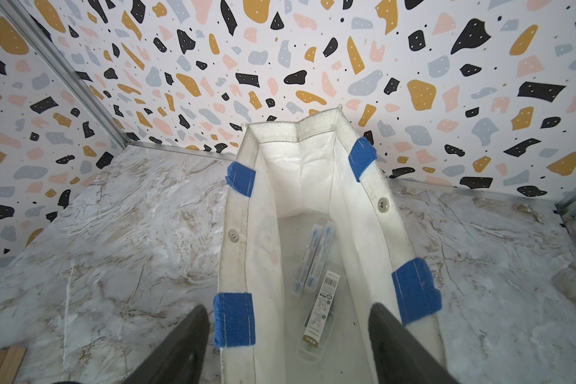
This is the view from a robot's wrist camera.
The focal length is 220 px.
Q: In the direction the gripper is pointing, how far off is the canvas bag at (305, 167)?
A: It's 27.0 centimeters.
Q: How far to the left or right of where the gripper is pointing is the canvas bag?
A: Just about 2.4 centimeters to the right.
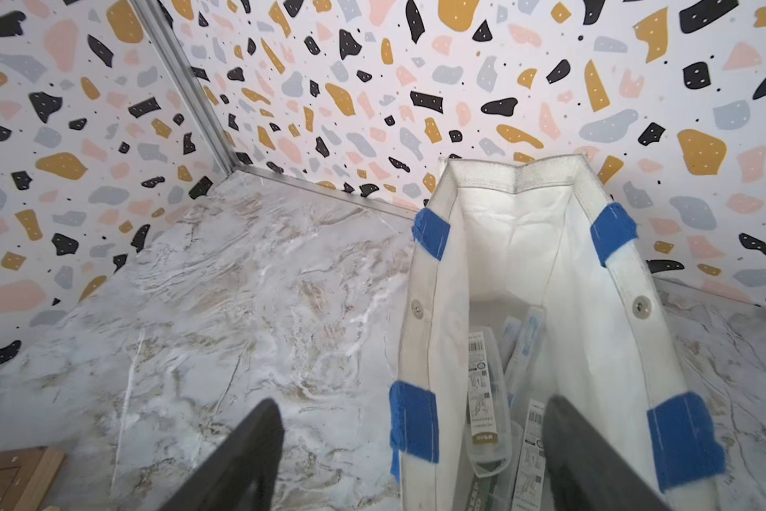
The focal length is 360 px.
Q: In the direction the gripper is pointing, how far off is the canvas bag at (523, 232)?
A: It's 27.9 centimeters.
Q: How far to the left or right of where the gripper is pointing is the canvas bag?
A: Just about 11.6 centimeters to the right.
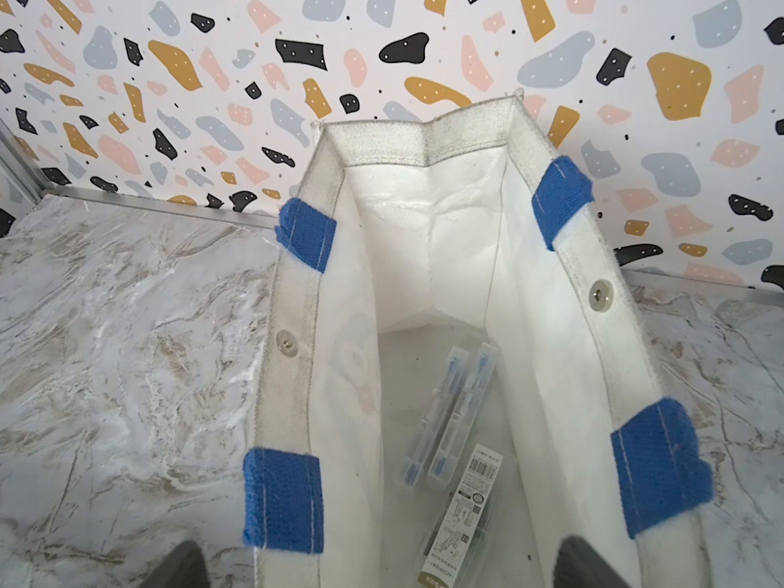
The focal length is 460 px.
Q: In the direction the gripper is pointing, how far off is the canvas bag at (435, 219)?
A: It's 27.7 centimeters.
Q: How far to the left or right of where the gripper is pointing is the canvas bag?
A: Just about 3.8 centimeters to the right.
